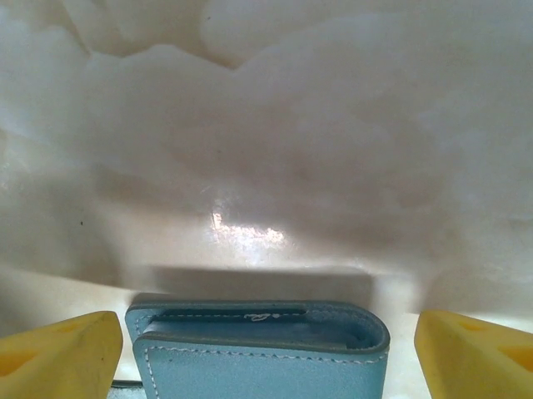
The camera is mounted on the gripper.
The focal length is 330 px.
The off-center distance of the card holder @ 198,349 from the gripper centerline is 19 mm left.
